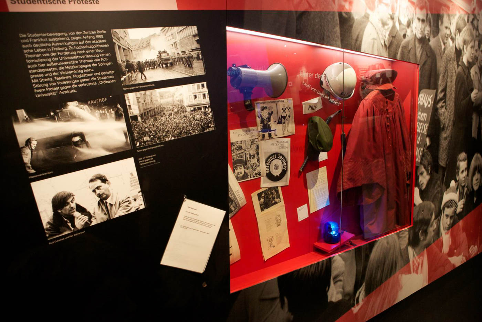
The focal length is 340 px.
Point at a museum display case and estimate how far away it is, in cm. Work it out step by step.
Location: (326, 172)
Endpoints: (302, 266), (326, 46)
Apparent span = √((326 − 302)² + (266 − 46)²) = 221 px
Actual span ≈ 147.7 cm
Distance from the camera = focal length × actual span / apparent span = 340 × 147.7 / 221 = 227.2 cm
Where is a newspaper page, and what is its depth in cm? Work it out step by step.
Location: (245, 153)
Endpoints: (243, 128), (247, 179)
Apparent span = √((247 − 243)² + (179 − 128)²) = 51 px
Actual span ≈ 30.7 cm
Distance from the camera = focal length × actual span / apparent span = 340 × 30.7 / 51 = 204.7 cm
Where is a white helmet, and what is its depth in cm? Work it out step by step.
Location: (339, 80)
Endpoints: (327, 66), (352, 95)
Apparent span = √((352 − 327)² + (95 − 66)²) = 38 px
Actual span ≈ 24.5 cm
Distance from the camera = focal length × actual span / apparent span = 340 × 24.5 / 38 = 219.2 cm
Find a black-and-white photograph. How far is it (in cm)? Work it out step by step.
Location: (70, 132)
Endpoints: (18, 141), (125, 123)
Apparent span = √((125 − 18)² + (141 − 123)²) = 109 px
Actual span ≈ 43.2 cm
Distance from the camera = focal length × actual span / apparent span = 340 × 43.2 / 109 = 134.8 cm
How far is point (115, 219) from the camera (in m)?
1.451
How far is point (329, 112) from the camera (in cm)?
228.8
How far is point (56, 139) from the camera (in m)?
1.331
